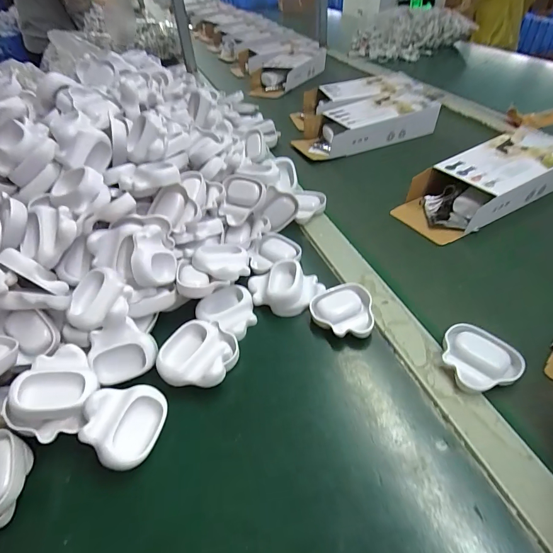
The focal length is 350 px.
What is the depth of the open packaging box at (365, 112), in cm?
68.3
